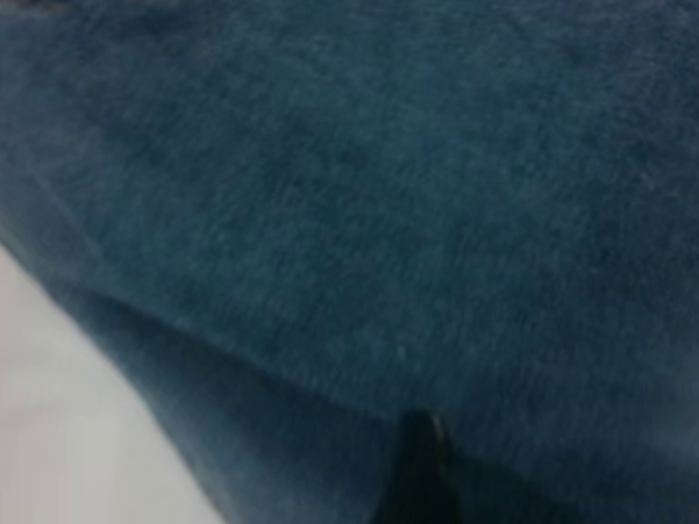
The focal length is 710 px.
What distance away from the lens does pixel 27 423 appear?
220 millimetres

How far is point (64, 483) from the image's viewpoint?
0.211 m

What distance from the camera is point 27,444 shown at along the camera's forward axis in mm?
220

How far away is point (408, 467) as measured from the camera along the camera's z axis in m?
0.104

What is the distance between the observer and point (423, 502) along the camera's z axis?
9.4cm

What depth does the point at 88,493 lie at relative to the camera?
0.206m

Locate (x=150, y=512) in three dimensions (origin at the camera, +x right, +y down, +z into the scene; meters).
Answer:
(-0.054, 0.068, 0.192)

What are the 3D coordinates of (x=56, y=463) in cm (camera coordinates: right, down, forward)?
(-8.8, 6.1, 21.3)

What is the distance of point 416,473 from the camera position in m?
0.101

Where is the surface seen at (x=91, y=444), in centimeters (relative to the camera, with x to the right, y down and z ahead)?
(-7.5, 5.3, 20.5)

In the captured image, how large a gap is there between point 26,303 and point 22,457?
0.049 m

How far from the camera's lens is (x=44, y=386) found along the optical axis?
0.215 meters

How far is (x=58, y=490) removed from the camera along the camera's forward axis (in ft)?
0.698
